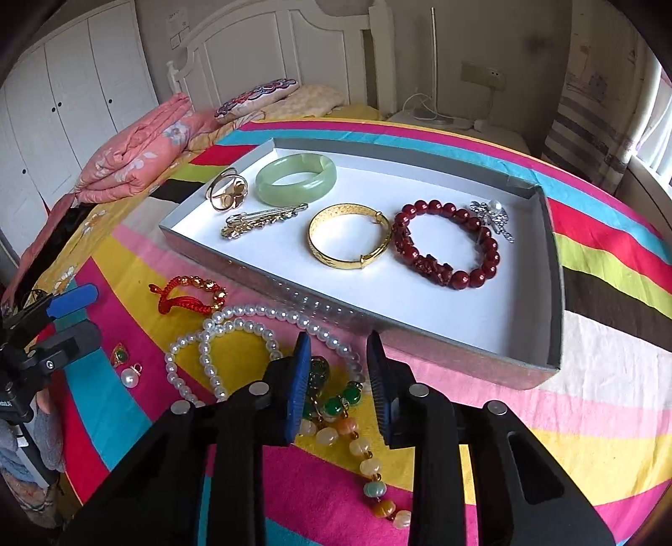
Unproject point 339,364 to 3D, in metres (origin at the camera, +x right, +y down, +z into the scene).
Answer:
(0.001, 0.045, 0.128)

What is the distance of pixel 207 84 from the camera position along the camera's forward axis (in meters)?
1.105

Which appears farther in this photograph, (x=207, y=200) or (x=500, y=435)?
(x=207, y=200)

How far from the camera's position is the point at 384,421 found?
0.226 feet

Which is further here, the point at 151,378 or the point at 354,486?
the point at 151,378

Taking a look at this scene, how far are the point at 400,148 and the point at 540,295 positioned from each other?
0.565ft

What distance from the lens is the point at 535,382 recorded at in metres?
0.089

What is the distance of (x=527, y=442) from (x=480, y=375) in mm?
65

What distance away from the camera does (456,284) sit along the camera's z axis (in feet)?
0.463

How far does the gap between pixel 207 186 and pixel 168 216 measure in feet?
0.164

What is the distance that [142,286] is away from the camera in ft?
0.602

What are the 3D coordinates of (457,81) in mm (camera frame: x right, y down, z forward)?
(448, -736, 685)

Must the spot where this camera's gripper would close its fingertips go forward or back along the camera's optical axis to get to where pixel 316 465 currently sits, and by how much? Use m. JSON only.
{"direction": "back", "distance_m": 0.032}

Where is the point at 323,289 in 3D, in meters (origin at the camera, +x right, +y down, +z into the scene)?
(-0.009, 0.007, 0.158)

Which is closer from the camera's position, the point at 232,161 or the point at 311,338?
the point at 311,338

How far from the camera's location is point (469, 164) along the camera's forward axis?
0.623ft

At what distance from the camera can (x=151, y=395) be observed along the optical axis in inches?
4.79

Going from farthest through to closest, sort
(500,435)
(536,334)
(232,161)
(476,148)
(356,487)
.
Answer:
(232,161)
(476,148)
(536,334)
(356,487)
(500,435)

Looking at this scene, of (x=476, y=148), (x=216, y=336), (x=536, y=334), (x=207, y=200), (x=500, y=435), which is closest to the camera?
(x=500, y=435)

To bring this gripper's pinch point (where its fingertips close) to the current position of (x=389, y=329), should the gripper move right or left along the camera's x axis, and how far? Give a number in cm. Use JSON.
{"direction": "right", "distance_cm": 2.2}

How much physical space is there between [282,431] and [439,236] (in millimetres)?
160

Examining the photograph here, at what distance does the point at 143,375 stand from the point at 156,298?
0.220 ft

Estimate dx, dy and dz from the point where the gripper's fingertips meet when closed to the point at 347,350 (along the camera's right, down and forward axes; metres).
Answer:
(0.004, 0.001, 0.002)

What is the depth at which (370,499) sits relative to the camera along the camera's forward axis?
3.29 inches

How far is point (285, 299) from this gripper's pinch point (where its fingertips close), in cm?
4.1

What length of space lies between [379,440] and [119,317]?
0.730 ft

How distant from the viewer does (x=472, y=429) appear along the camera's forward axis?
63 mm
